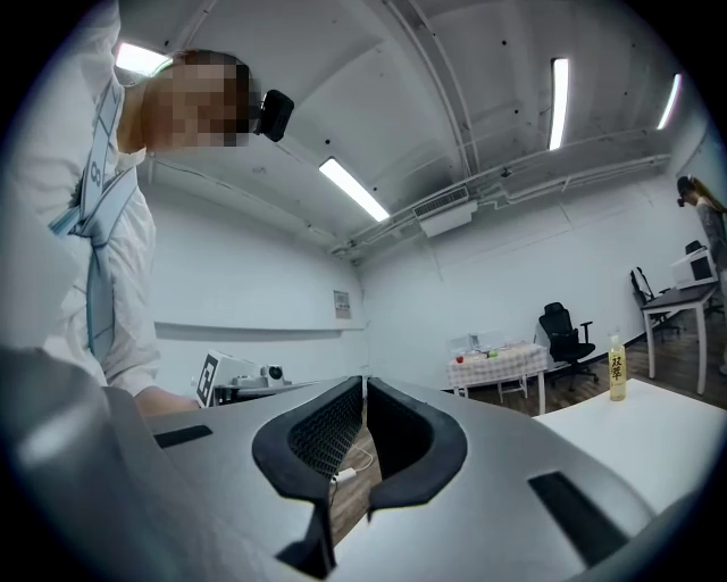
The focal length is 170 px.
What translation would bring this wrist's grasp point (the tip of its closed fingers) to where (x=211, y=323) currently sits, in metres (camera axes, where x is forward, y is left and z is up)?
(1.371, 1.636, -0.305)

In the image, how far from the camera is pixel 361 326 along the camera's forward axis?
140.22 inches

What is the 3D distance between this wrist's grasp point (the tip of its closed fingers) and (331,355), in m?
2.920

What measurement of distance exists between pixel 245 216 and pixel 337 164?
156.3 cm

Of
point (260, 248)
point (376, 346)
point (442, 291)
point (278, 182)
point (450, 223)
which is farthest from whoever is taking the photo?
point (376, 346)

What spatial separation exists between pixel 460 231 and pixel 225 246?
12.123 ft

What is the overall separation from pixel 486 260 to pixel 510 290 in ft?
2.048

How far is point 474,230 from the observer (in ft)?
8.805

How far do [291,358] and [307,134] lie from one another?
2.856 meters

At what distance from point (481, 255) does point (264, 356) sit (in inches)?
142.58

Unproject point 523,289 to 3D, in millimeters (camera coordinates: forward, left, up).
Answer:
(2123, -2477, 14)

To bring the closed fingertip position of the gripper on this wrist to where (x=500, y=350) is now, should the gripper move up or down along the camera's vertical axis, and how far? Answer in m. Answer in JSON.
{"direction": "down", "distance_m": 0.639}

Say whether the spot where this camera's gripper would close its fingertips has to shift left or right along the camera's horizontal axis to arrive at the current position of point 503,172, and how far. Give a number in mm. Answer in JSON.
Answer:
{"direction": "right", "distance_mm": 1805}

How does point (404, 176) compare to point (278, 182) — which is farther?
point (404, 176)

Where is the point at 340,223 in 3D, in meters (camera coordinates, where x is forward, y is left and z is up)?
(2.976, 0.438, 1.210)

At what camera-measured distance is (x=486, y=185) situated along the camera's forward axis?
6.972 feet

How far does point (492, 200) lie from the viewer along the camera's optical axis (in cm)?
210.5

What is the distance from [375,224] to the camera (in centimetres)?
263.6

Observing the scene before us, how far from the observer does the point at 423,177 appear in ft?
7.718

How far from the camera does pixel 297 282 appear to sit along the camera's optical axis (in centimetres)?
256.4

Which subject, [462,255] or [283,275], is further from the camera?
[462,255]

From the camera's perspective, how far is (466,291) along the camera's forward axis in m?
2.657

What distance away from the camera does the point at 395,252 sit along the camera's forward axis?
355.8 centimetres

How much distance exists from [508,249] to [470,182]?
125.1cm

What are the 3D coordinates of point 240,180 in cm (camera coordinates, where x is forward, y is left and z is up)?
(164.1, 154.0, 136.6)

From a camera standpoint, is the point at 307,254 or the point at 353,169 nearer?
the point at 353,169

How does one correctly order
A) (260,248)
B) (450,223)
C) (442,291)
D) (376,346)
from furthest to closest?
(376,346) → (442,291) → (450,223) → (260,248)
